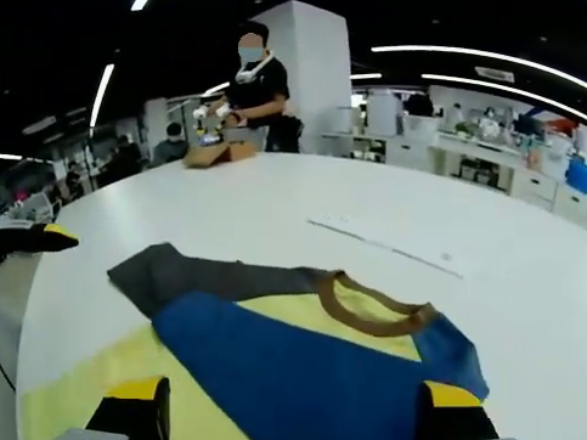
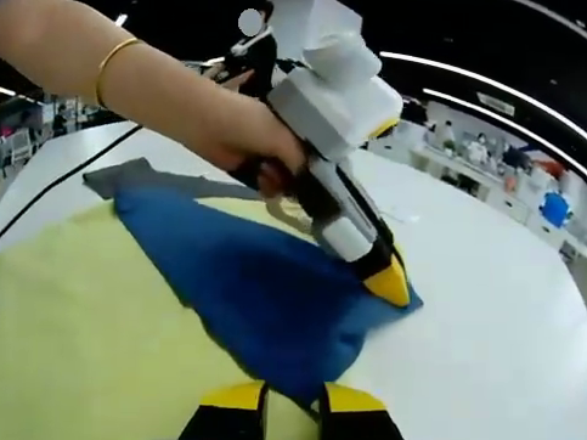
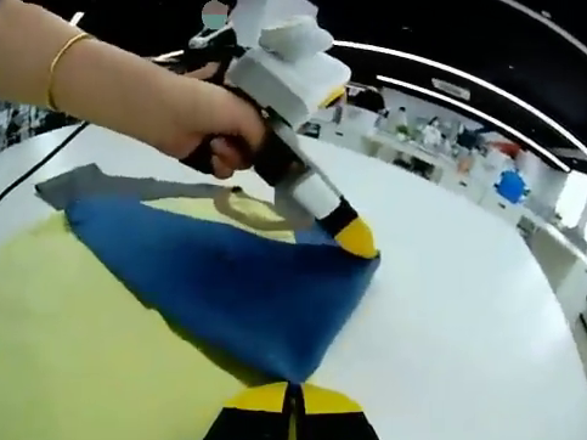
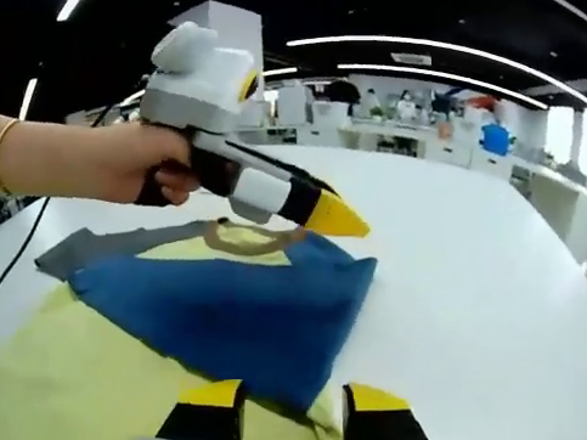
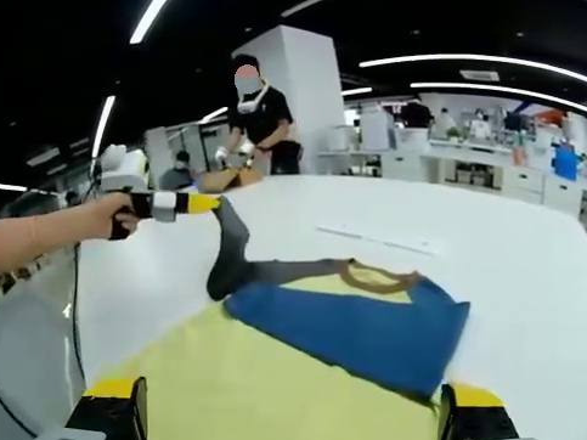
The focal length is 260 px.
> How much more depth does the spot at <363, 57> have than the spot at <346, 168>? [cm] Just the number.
108.0
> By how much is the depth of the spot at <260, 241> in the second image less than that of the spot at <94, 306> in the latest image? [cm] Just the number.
18.4
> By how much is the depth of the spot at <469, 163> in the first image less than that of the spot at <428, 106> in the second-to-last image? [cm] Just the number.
128.8
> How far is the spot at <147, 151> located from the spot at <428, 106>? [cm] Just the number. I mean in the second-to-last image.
655.2
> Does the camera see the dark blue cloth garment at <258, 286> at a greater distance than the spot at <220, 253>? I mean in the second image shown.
no
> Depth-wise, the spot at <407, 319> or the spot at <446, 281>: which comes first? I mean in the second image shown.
spot at <407, 319>
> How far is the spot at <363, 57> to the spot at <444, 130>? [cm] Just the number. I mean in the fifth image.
226.8
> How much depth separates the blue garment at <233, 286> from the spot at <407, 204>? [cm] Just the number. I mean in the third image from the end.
31.3
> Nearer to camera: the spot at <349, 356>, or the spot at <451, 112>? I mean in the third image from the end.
spot at <349, 356>
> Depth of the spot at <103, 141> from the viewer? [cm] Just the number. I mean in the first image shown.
405.6
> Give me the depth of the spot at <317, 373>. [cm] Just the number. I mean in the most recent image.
23.0
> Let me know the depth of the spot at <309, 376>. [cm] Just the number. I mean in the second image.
11.4
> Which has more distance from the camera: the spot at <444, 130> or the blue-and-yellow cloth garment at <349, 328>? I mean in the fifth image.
spot at <444, 130>
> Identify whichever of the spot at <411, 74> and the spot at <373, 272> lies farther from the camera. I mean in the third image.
spot at <411, 74>
